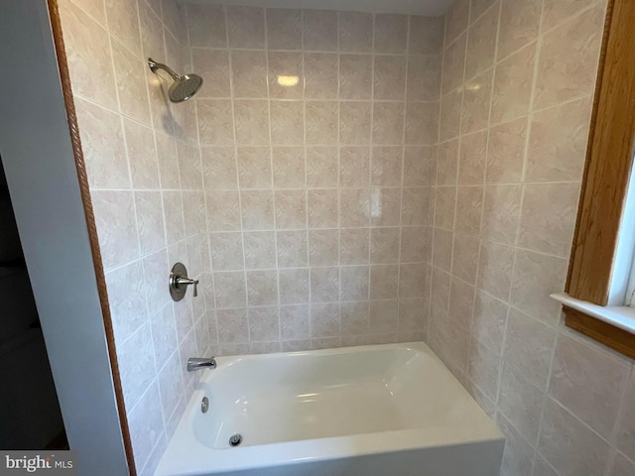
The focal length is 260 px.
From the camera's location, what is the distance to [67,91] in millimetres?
578

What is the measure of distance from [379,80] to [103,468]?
1.88m

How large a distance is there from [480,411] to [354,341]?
0.71 meters

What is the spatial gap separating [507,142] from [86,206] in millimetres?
1313

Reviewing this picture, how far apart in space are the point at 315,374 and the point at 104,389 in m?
1.15

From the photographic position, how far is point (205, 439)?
123 cm

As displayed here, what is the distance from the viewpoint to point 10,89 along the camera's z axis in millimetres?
560

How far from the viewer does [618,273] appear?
2.12 feet

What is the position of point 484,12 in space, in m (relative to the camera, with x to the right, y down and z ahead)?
(0.66, -0.89, 1.02)

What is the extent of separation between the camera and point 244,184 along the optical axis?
139cm

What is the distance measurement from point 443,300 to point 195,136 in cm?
156

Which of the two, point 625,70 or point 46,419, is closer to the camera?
point 625,70

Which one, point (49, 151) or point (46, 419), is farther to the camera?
point (46, 419)

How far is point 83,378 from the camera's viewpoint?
69 centimetres

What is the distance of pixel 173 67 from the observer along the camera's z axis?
115cm

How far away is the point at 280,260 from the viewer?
1.48 m

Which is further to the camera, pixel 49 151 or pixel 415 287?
pixel 415 287

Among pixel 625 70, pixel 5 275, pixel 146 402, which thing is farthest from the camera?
pixel 5 275

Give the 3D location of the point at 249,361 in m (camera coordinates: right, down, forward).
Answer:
(-0.41, 0.74, 1.54)

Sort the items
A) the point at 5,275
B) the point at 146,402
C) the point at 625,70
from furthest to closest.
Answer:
the point at 5,275
the point at 146,402
the point at 625,70

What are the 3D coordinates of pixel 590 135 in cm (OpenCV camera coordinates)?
(70, -26, 66)

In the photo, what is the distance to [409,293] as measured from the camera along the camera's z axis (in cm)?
160

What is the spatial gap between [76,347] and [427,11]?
1921mm
